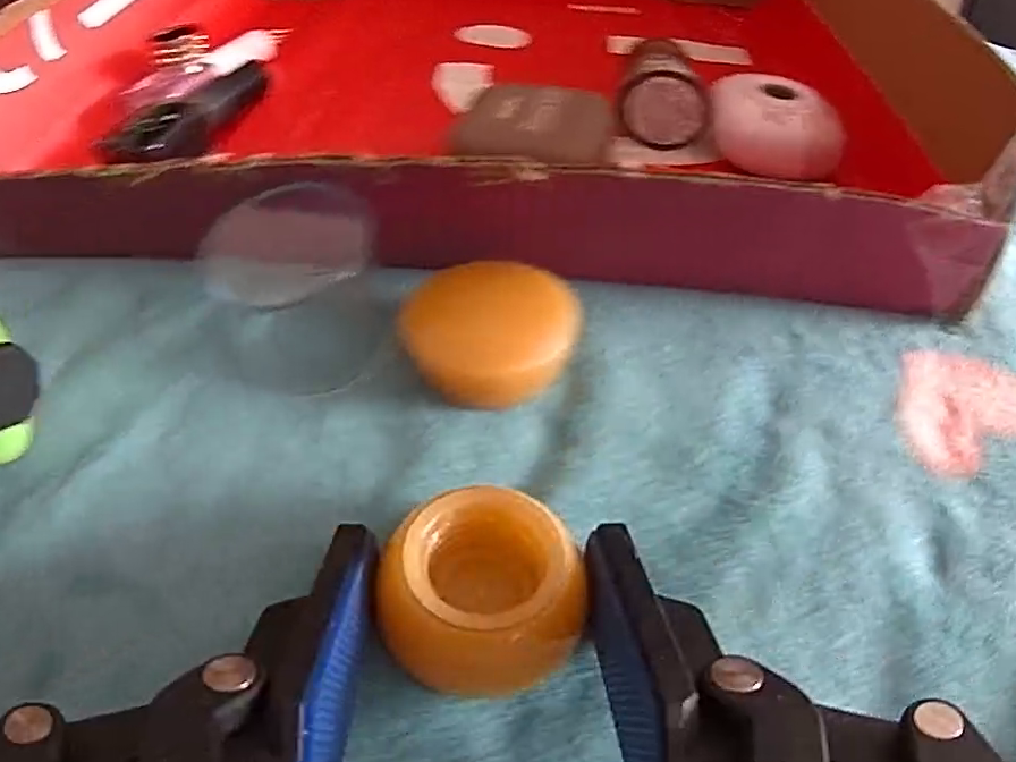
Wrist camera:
<question>Turn the picture upside down. Is the amber lid at pixel column 491, row 329 now to the right or left of the pink heart at pixel column 964, row 403?</question>
<answer>right</answer>
<question>Starting at the pink heart at pixel column 964, row 403 in the picture, which direction, right or left, leads horizontally to the amber lid at pixel column 491, row 329?</question>
<answer>left</answer>
